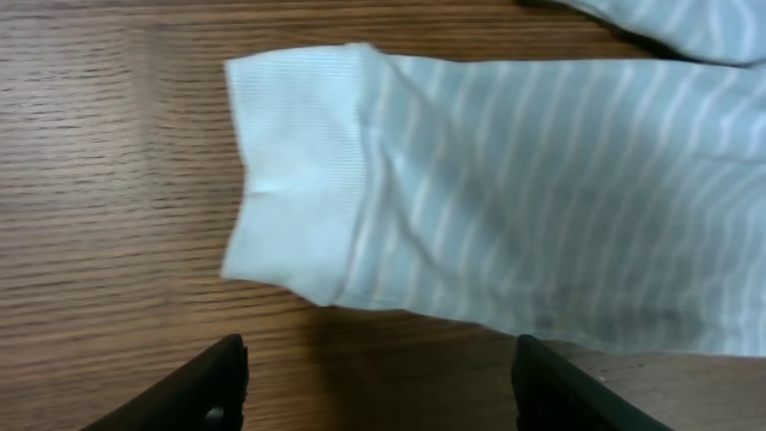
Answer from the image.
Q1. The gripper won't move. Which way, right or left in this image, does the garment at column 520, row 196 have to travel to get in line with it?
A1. Left.

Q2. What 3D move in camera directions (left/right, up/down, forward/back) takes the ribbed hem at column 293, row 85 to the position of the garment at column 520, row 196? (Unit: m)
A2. Right 0.070m; down 0.028m; forward 0.031m.

